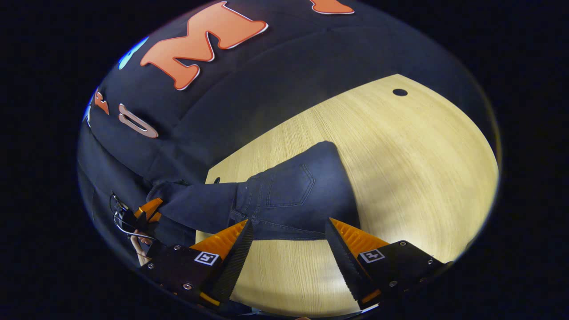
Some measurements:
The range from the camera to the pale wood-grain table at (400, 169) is 22.2 cm.
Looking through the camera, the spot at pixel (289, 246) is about 27.0 cm away.
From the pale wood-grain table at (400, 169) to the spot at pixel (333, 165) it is 15.0 cm.
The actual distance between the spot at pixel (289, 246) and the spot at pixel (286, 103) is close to 53.9 cm.
